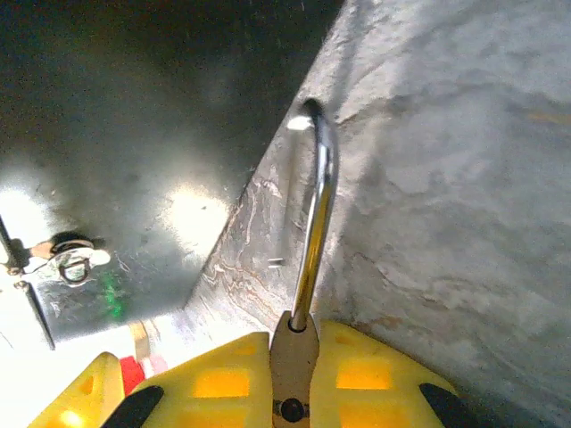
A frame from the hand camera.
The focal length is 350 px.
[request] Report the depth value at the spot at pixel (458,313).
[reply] 6.3 cm
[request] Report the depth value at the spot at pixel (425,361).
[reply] 7.1 cm
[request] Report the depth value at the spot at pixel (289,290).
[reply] 11.1 cm
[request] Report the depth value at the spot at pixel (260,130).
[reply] 9.8 cm
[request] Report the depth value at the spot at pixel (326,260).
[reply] 9.3 cm
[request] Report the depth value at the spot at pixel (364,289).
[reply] 8.2 cm
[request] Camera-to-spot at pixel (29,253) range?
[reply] 10.0 cm
